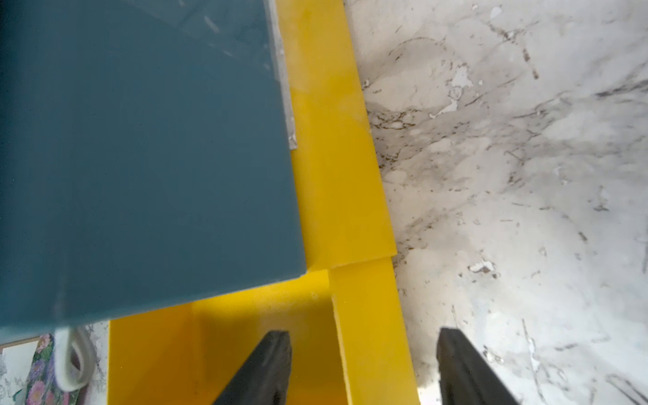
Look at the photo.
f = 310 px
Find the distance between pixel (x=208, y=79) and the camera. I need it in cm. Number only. 8.8
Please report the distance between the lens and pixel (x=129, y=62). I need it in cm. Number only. 7.2
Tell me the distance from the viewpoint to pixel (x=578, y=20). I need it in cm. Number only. 12.3
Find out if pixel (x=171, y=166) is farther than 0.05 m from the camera Yes
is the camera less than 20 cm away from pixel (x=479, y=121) Yes
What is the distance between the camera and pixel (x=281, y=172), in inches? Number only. 4.1
